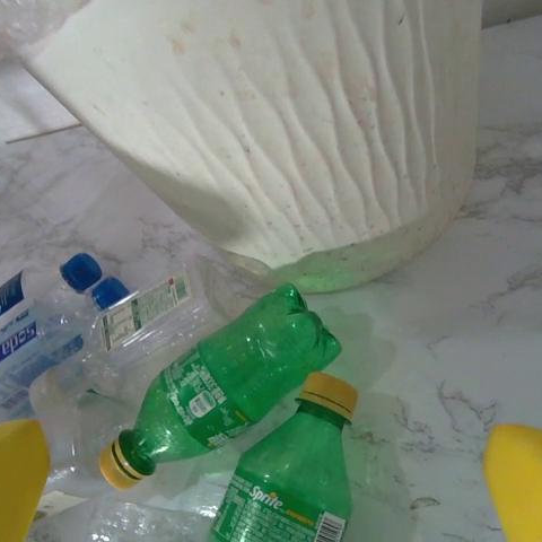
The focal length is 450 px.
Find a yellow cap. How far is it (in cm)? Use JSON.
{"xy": [324, 390], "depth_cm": 23.2}
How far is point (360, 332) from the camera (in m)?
0.289
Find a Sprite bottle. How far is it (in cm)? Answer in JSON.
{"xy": [226, 383], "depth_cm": 24.5}
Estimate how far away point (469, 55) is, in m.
0.224
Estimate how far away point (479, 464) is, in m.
0.224
